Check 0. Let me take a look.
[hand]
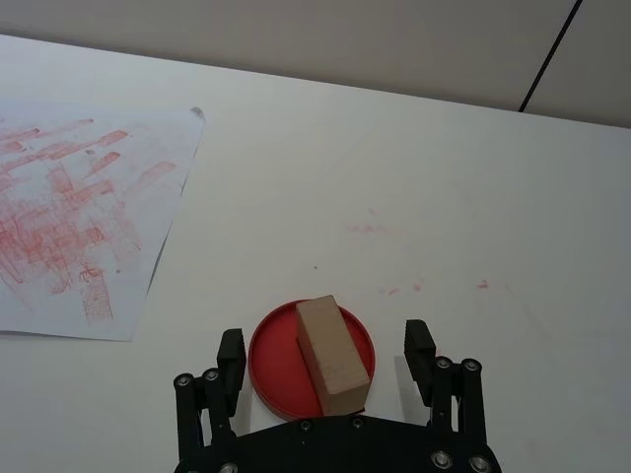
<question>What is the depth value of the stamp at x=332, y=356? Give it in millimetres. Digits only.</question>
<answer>173</answer>
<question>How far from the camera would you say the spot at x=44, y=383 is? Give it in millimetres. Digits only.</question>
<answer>191</answer>
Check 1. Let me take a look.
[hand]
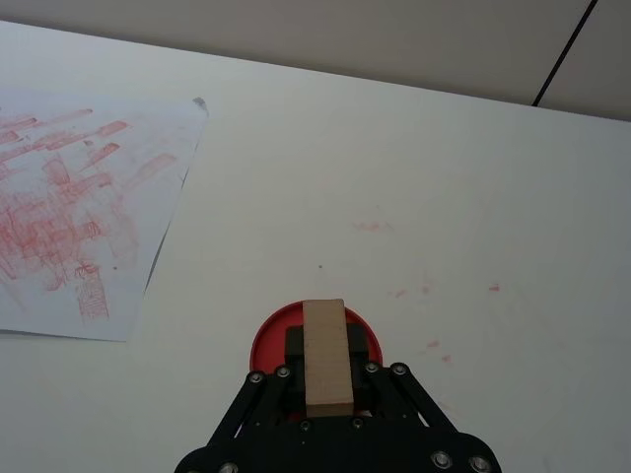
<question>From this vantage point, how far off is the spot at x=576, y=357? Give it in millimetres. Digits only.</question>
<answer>216</answer>
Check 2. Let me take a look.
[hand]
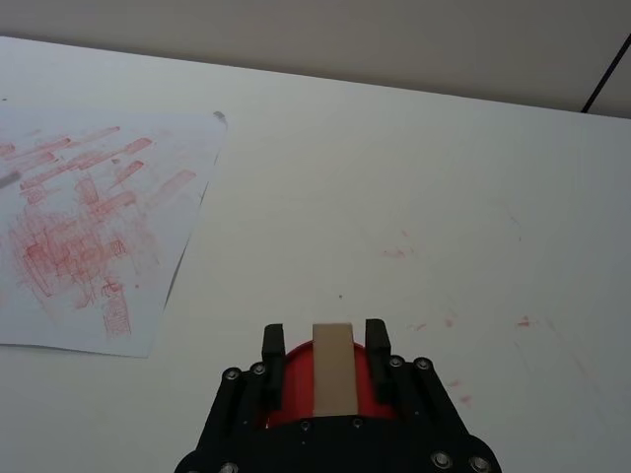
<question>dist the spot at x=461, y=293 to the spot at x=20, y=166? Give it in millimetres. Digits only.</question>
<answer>332</answer>
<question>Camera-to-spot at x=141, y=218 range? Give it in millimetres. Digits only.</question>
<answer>268</answer>
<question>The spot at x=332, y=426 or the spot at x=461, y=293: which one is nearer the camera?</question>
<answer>spot at x=332, y=426</answer>
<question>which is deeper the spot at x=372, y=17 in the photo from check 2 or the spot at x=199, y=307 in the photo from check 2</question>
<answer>spot at x=372, y=17 in the photo from check 2</answer>
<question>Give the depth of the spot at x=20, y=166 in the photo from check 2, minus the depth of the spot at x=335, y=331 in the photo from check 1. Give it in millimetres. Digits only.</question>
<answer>138</answer>
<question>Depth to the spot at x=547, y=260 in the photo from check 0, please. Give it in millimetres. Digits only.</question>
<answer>263</answer>
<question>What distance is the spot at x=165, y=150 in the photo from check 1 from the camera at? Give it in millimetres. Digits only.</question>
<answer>282</answer>
